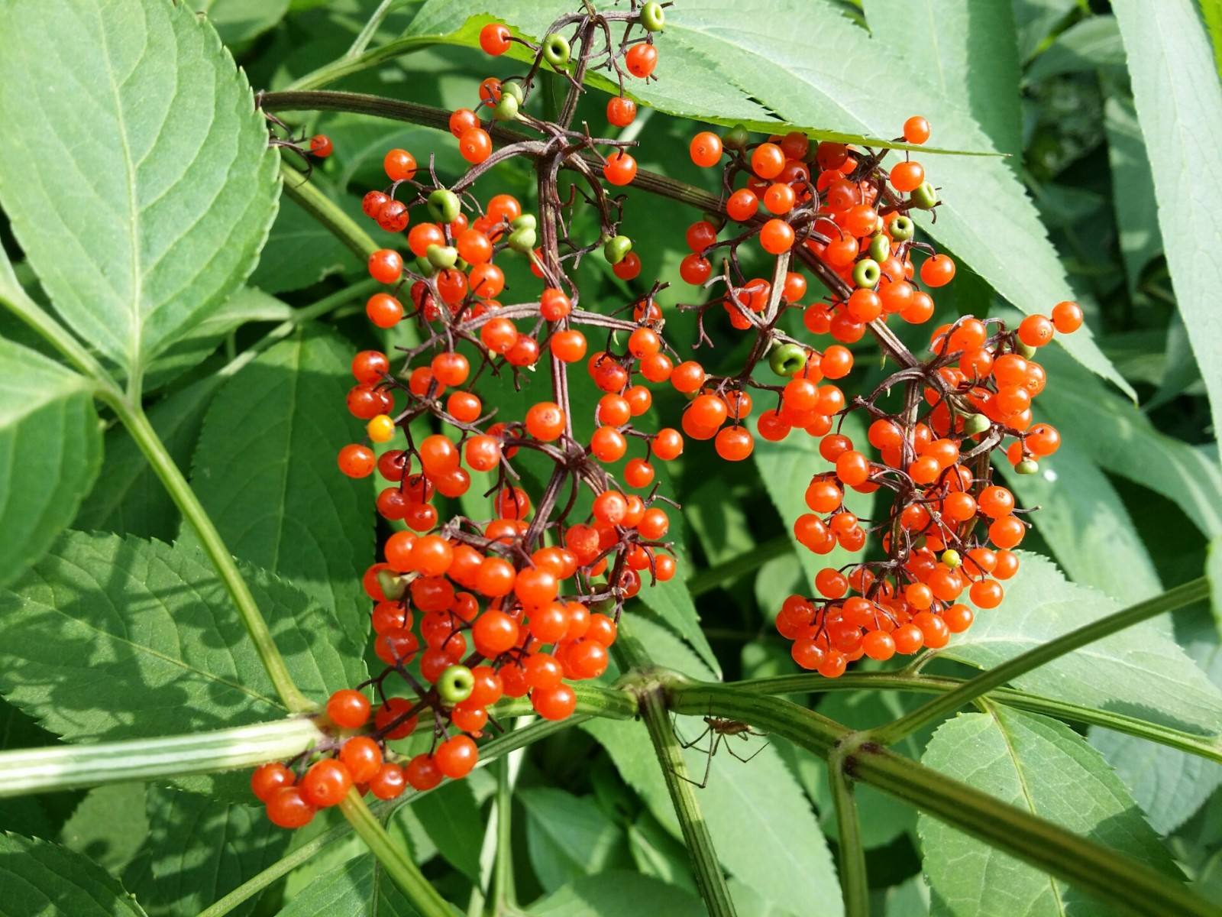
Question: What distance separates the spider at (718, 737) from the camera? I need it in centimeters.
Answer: 23.6 cm

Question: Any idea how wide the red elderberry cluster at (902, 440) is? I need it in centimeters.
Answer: 5.3 cm

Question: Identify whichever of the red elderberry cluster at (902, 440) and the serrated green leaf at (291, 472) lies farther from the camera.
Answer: The serrated green leaf

